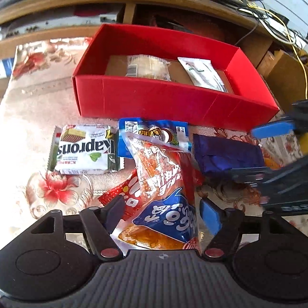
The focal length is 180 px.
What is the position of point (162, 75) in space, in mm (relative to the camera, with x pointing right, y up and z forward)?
(11, 108, 228)

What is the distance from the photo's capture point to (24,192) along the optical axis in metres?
0.160

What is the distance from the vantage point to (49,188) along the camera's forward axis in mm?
170

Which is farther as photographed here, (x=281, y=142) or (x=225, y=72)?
(x=225, y=72)

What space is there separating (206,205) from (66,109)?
0.217 metres

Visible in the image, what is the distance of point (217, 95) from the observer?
7.70 inches

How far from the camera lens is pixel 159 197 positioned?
11.6 cm

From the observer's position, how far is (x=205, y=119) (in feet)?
0.786

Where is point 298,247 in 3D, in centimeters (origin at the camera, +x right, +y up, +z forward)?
(5.8, -3.7, 4.5)

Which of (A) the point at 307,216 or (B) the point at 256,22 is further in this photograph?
(B) the point at 256,22

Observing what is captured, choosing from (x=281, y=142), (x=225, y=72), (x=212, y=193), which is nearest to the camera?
(x=212, y=193)

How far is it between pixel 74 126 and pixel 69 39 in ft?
0.826

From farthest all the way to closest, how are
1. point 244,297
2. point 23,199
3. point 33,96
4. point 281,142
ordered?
1. point 281,142
2. point 33,96
3. point 23,199
4. point 244,297

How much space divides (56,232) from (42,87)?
0.266m

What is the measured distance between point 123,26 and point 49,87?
0.560 feet

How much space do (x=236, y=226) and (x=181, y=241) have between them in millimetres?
49

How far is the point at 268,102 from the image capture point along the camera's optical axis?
23.1 centimetres

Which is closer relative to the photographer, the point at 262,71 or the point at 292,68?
the point at 292,68

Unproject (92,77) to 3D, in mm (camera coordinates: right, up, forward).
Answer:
(-66, 82, 170)

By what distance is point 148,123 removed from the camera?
0.224m

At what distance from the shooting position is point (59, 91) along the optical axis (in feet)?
0.784

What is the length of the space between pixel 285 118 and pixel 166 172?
143 millimetres

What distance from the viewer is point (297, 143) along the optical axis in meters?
0.287
